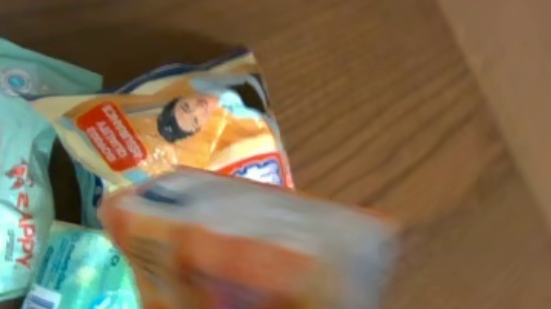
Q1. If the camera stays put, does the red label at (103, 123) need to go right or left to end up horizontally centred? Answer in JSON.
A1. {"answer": "right"}

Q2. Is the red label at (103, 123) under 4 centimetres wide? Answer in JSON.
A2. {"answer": true}

